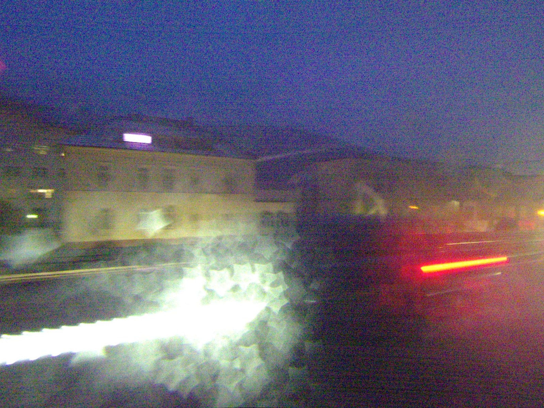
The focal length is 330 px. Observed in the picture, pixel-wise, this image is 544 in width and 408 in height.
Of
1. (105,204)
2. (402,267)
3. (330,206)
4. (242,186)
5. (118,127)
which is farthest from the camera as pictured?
(330,206)

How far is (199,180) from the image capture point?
3721 centimetres

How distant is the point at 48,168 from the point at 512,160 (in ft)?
245

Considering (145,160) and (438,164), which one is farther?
(438,164)

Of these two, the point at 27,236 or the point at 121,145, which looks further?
the point at 121,145

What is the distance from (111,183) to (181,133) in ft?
33.8

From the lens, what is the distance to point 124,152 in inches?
1304

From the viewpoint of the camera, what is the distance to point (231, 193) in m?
39.3

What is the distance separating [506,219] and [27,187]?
9444 centimetres

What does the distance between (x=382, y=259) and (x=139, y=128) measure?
124 feet

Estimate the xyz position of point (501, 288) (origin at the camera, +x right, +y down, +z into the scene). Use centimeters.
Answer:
(301, 106, 454)

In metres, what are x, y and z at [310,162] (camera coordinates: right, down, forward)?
(6.69, -6.97, 58.38)

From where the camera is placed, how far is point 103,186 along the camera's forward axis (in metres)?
32.3

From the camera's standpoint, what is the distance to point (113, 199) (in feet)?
107

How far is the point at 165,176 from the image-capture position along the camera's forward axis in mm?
35475

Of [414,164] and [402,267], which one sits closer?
[402,267]

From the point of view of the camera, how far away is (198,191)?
3717 centimetres

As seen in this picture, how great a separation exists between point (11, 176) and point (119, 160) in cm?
4549

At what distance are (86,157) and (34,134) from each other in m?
44.3

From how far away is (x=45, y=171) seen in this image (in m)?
64.9

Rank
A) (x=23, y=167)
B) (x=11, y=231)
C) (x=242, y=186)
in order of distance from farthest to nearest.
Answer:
1. (x=23, y=167)
2. (x=242, y=186)
3. (x=11, y=231)

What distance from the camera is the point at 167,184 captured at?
117 ft

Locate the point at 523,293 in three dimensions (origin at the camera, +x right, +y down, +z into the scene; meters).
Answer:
(4.00, 1.37, 5.52)
